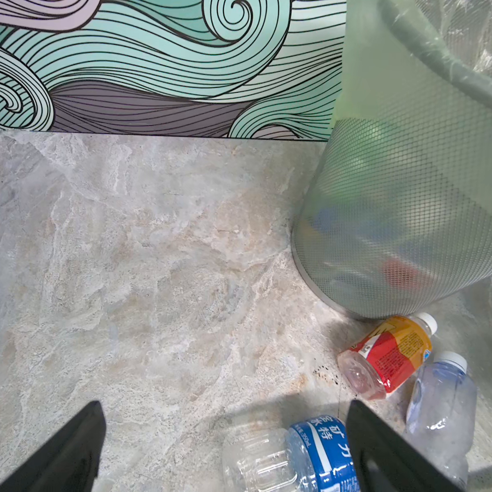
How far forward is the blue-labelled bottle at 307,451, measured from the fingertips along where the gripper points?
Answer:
About 9.3 cm, forward only.
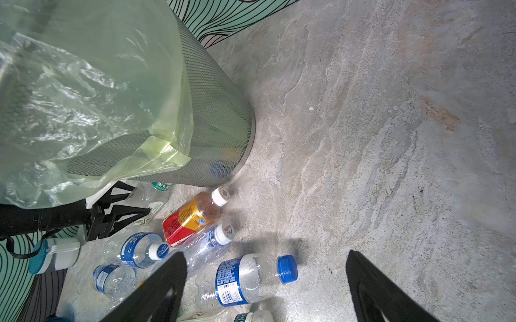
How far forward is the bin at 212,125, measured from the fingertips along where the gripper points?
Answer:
About 18.8 cm, forward only.
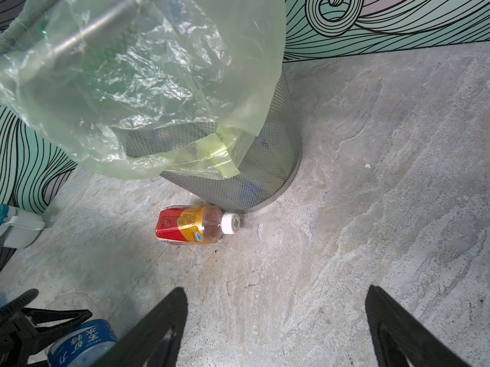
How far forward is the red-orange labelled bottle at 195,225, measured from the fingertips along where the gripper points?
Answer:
About 18.6 cm, forward only.
